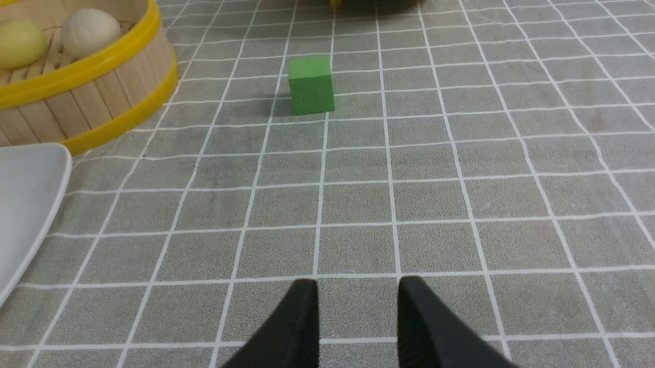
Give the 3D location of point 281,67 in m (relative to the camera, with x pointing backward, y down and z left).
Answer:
(-0.465, -0.125, 0.056)

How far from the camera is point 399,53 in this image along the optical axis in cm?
46.5

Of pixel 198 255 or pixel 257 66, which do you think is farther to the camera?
pixel 257 66

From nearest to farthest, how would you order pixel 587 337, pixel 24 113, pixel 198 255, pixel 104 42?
pixel 587 337
pixel 198 255
pixel 24 113
pixel 104 42

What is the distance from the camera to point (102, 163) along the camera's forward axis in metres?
0.37

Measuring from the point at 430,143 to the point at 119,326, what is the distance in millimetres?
242

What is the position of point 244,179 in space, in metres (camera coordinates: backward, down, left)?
(-0.344, -0.010, 0.069)

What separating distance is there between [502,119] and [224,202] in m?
0.23

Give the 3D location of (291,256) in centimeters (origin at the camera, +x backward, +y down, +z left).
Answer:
(-28.6, 4.0, 2.8)

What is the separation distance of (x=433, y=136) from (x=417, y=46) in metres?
0.15

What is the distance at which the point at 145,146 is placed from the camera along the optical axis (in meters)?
0.39

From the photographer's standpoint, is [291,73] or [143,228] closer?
[143,228]

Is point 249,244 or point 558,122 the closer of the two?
point 249,244

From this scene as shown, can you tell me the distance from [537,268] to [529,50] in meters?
0.26

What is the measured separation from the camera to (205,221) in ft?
1.03

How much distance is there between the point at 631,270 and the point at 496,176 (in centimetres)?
10.0

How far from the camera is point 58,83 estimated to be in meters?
0.35

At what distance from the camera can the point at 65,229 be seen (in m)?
0.32

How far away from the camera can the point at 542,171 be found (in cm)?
32.2

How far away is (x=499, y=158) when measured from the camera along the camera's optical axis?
33.6 cm

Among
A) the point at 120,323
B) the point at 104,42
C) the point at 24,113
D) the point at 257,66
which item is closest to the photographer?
the point at 120,323

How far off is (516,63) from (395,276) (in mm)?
267

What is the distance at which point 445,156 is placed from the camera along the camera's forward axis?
1.128 feet
